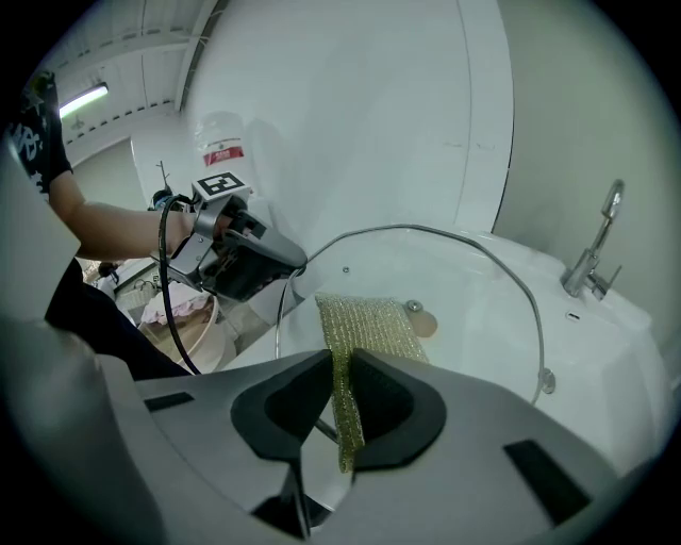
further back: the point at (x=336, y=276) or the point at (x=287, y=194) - the point at (x=287, y=194)
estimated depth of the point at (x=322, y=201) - 61.1cm
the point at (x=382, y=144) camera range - 36.3cm
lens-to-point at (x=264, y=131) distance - 58.8cm
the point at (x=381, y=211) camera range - 47.9cm
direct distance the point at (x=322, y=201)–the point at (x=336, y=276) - 46.8cm
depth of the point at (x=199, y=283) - 14.2cm
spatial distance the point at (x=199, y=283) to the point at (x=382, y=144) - 49.9cm
